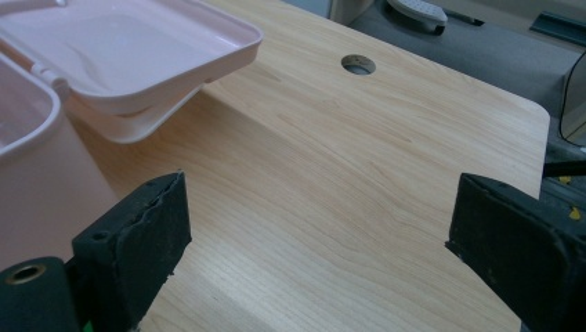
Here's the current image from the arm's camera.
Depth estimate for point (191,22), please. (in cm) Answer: 30.4 cm
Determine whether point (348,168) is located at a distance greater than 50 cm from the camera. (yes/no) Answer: no
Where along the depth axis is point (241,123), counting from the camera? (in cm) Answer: 33.6 cm
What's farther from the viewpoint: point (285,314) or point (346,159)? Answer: point (346,159)
